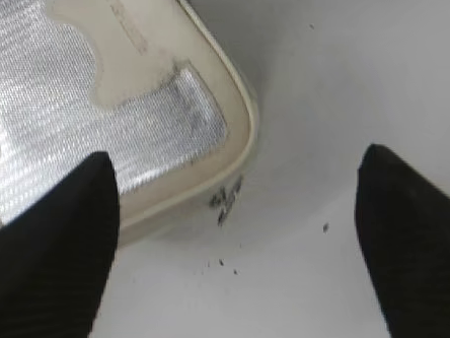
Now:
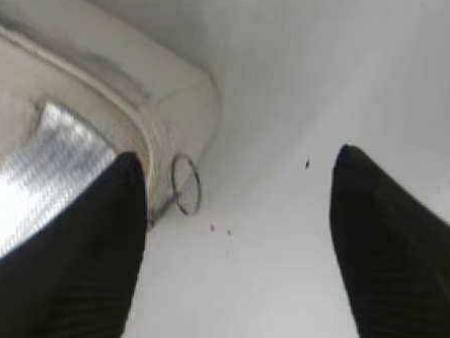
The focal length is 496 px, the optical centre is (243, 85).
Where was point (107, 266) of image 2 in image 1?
on the gripper
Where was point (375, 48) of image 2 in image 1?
[423, 118]
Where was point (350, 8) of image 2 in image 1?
[409, 81]
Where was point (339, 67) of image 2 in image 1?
[388, 125]
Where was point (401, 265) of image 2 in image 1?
on the gripper
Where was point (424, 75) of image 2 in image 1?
out of view
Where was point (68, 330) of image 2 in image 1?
on the gripper
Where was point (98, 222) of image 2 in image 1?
on the gripper
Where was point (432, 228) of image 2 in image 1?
on the gripper
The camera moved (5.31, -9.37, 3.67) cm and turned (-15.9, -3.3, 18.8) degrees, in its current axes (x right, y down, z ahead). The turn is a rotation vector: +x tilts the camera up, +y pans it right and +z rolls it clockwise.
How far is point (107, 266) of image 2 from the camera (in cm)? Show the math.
Same point in image 1: it moves with the camera, so can't triangulate
Depth by eye ≈ 9.1 cm
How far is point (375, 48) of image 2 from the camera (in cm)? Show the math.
Same point in image 1: (423, 118)
Lens distortion: small
With the camera's turn undone = (423, 118) rotated by (15.9, 3.3, -18.8) degrees = (441, -89)
Shift in y = -89 − 48 = -137 px
Pixels from centre = -89 − 85 = -174 px
Depth = (focal length × move down − pixels from centre × move ahead) / shift = (496 × (-9.37) − (-174) × 3.67) / (-137) = (-4647.52 − (-638.58)) / (-137) = -4008.94 / (-137) = 29.3 cm
